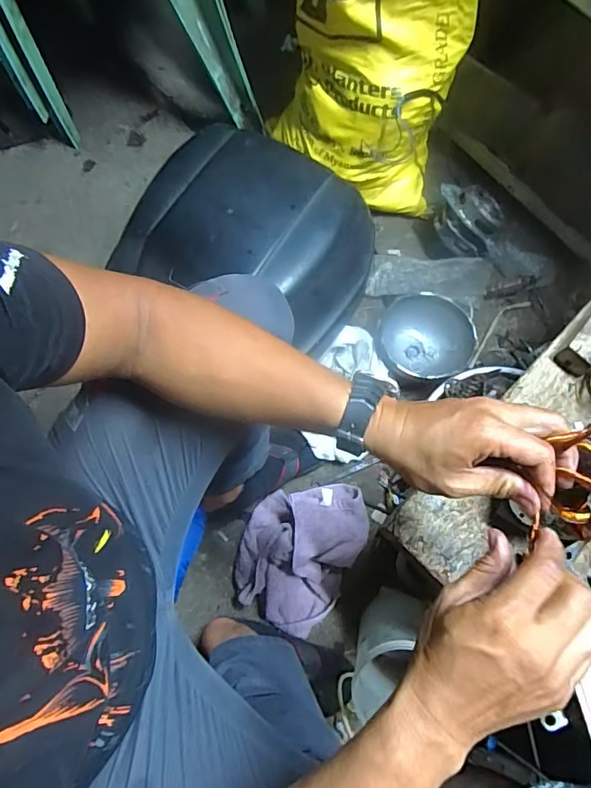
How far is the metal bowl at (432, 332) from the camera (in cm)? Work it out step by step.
Edge pixels: (377, 337), (476, 337)
True span ≈ 20.0 cm
Span in pixels = 476 − 377 = 99 px
Focal length ≈ 460 px
Distance = focal length × true span / span in pixels = 460 × 20.0 / 99 = 92.9 cm
